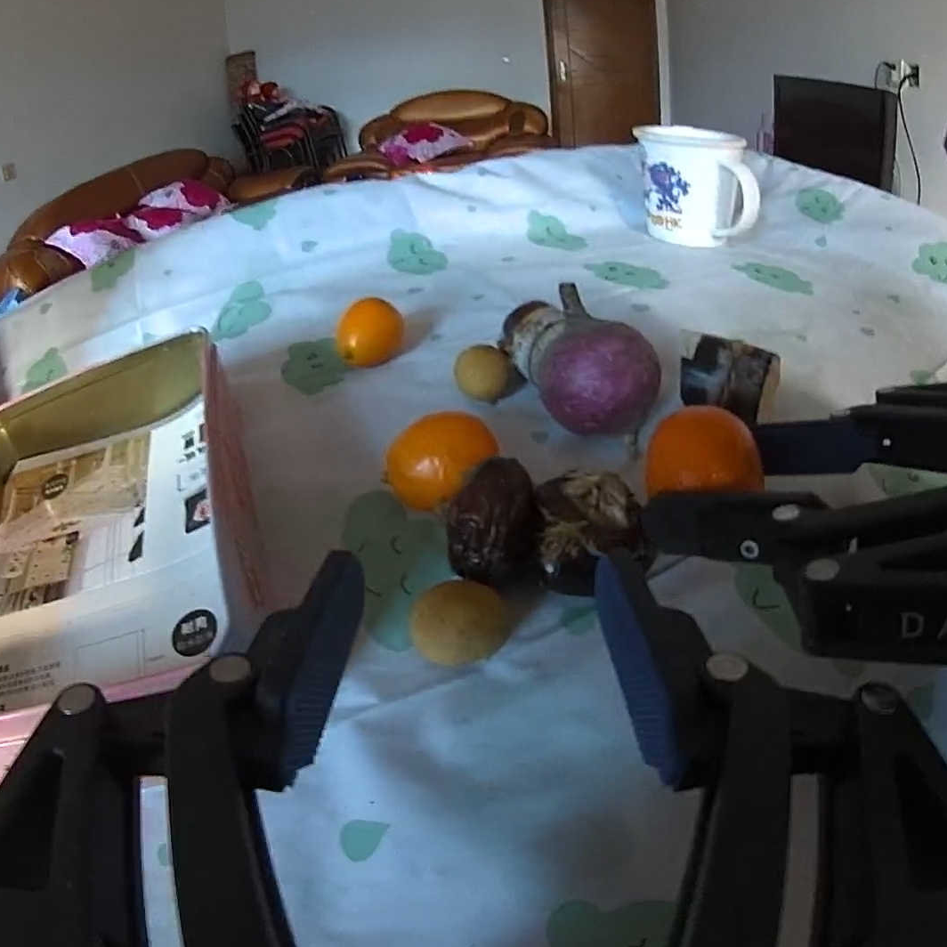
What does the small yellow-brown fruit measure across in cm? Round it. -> About 3 cm
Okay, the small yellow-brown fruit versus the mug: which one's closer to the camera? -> The small yellow-brown fruit
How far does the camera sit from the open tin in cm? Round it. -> About 20 cm
